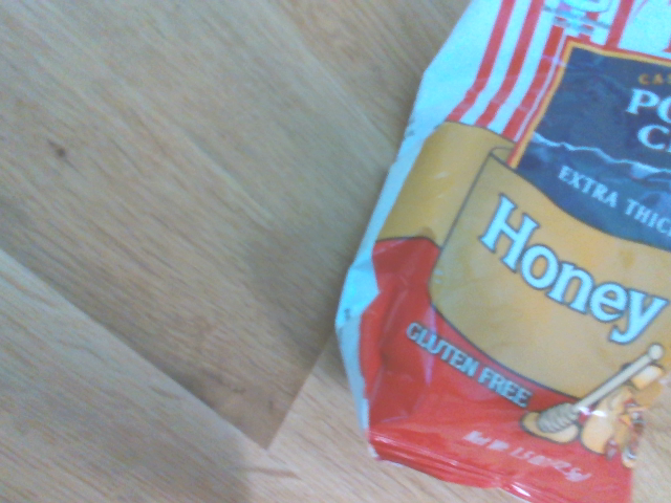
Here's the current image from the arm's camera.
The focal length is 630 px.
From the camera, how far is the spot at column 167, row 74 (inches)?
It's about 6.8 in away.
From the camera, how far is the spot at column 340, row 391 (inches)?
It's about 7.7 in away.
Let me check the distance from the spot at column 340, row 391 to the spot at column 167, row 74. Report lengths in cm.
About 10.5 cm, straight-line.
